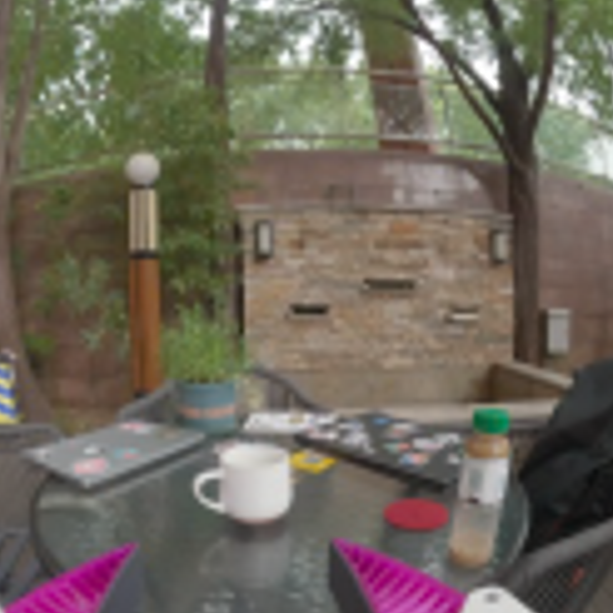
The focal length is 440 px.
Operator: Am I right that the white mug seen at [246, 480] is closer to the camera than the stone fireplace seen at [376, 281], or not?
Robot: yep
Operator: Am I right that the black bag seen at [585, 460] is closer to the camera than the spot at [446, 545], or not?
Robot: nope
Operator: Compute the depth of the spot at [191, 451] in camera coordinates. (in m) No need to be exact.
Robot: 0.78 metres
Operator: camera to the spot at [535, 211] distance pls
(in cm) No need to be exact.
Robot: 379 centimetres
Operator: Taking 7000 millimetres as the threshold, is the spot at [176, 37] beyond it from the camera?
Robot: nope
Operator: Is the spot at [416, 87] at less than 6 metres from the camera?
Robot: yep
